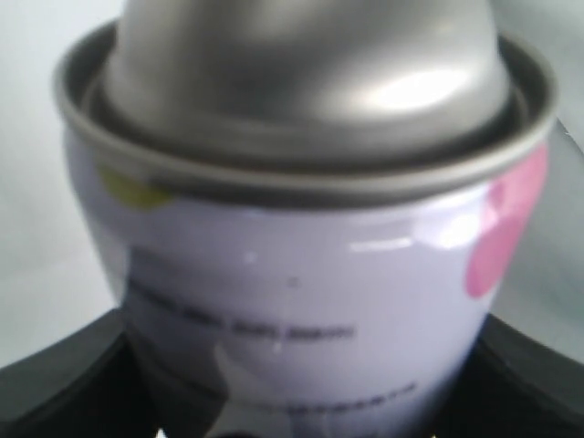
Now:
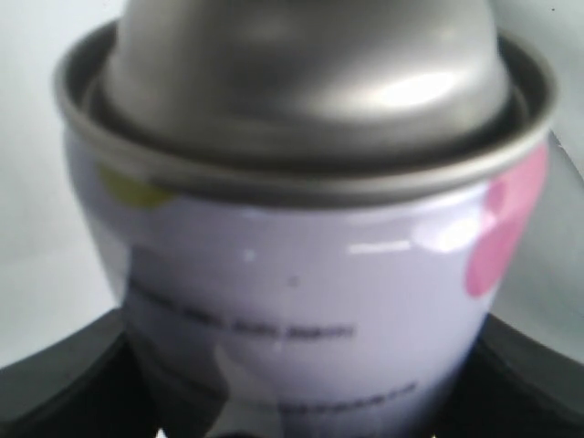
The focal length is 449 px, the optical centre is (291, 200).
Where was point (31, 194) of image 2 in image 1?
[36, 206]
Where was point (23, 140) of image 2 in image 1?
[26, 154]
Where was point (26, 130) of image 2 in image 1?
[29, 143]
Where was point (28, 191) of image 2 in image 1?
[34, 203]
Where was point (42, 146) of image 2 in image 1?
[45, 158]
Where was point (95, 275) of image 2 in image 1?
[103, 283]
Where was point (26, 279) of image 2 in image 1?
[35, 290]
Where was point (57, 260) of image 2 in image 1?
[66, 270]
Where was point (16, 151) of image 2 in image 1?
[20, 164]
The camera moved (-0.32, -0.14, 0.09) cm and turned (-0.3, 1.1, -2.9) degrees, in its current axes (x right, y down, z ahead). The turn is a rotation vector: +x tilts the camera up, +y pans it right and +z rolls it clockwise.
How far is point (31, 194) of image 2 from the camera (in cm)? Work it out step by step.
Same point in image 1: (36, 206)
Lens distortion: small
Corrected for the turn = (36, 206) rotated by (0.3, -1.1, 2.9) degrees = (25, 190)
Parallax in x = 25 - 31 = -6 px, too small to triangulate
Depth by eye ≈ 19.3 cm
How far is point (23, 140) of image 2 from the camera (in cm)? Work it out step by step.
Same point in image 1: (26, 154)
Lens distortion: small
Corrected for the turn = (26, 154) rotated by (0.3, -1.1, 2.9) degrees = (17, 137)
Parallax in x = 17 - 23 = -6 px, too small to triangulate
Depth by eye ≈ 19.2 cm
